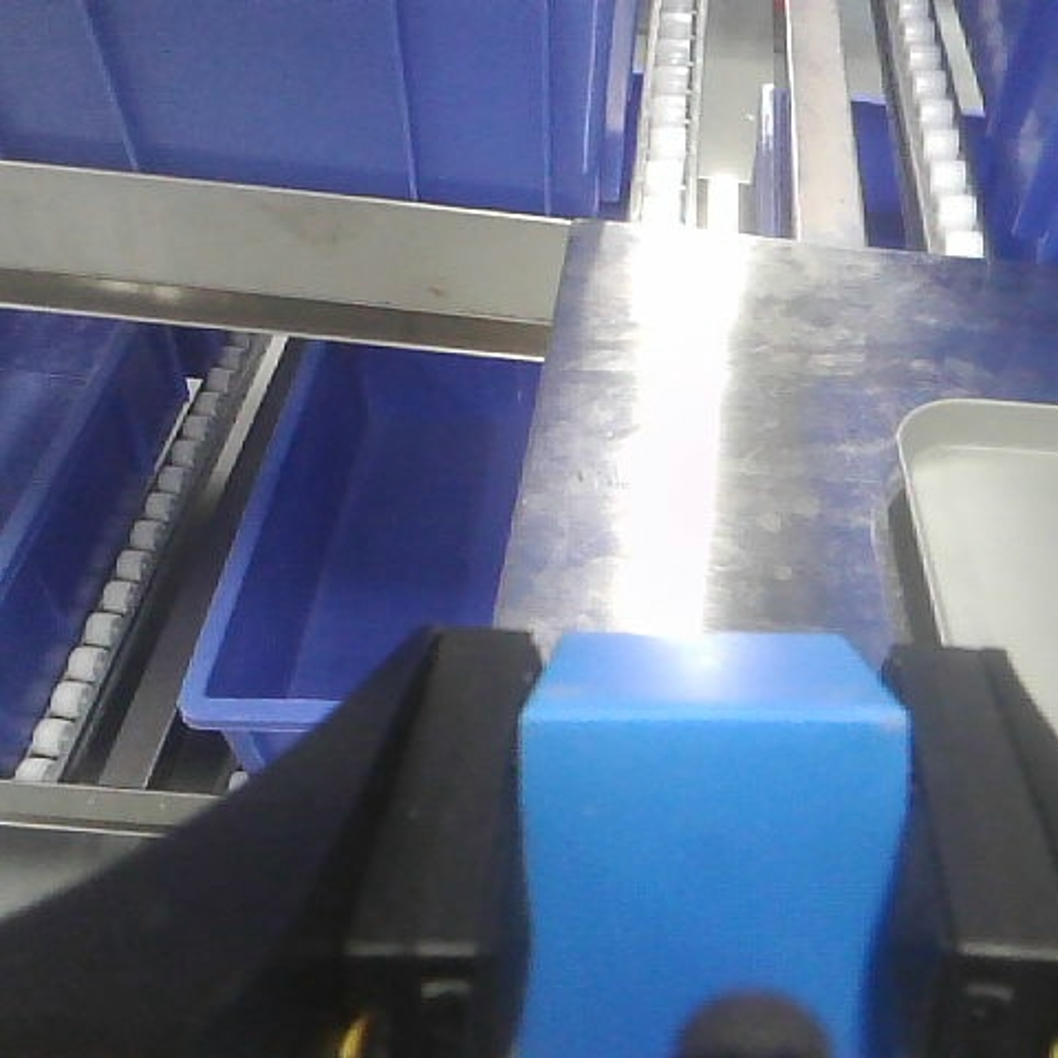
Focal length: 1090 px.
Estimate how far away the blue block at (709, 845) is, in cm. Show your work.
Actual span ≈ 3.2 cm
Endpoints: (522, 844), (899, 847)
Apparent span = √((899 - 522)² + (847 - 844)²) = 377 px
Depth = focal length · actual span / apparent span = 1090 · 3.2 / 377 = 9.3 cm
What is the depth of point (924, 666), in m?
0.111
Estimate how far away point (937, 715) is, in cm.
10.1
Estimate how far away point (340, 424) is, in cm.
111.2
